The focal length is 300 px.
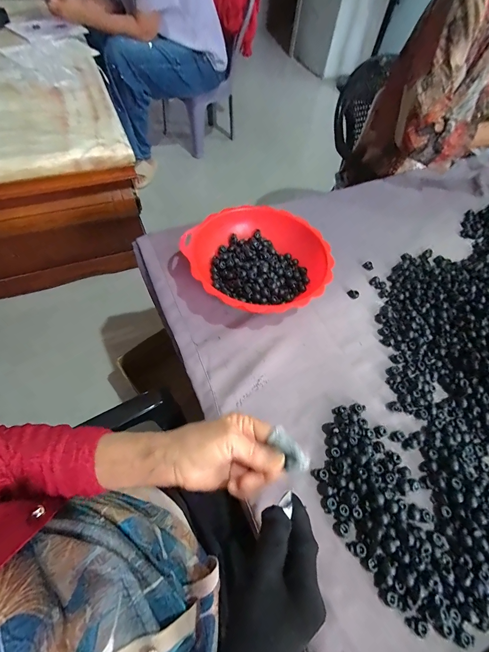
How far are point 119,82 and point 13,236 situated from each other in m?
0.843

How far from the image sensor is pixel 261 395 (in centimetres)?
43.6

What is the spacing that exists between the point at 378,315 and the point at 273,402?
0.261m

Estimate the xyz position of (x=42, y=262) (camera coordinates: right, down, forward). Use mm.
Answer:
(-736, -231, 1078)

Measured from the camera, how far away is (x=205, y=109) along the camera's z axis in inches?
65.57

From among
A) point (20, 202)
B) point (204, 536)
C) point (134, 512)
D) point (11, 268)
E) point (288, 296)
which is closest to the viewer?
point (134, 512)

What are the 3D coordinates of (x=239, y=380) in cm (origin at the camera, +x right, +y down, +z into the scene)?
(-0.7, 8.1, 44.2)

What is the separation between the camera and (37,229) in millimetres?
959

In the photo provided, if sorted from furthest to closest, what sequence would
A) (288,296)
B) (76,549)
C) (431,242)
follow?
1. (431,242)
2. (288,296)
3. (76,549)

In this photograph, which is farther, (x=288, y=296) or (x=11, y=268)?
(x=11, y=268)

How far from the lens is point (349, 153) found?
1.022m

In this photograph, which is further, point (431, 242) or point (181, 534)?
point (431, 242)

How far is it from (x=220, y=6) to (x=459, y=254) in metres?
1.796

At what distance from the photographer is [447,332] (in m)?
0.509

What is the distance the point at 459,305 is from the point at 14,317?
4.789 ft

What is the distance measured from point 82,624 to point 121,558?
45 millimetres

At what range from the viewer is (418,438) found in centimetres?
42.2

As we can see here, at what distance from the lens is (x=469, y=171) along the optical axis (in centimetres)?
86.8

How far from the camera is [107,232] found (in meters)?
1.078

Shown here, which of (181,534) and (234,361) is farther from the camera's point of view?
(234,361)

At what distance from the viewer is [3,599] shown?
0.179 m

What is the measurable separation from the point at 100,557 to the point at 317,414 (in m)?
0.298

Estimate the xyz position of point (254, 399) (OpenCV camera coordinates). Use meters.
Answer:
(0.015, 0.107, 0.430)
